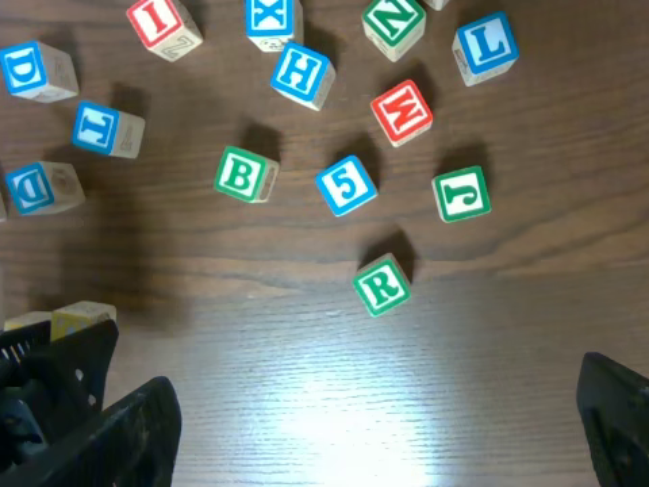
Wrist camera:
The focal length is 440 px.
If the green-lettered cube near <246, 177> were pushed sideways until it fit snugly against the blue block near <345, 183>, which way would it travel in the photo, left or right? Right
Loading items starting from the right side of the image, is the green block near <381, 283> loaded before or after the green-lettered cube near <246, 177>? Before
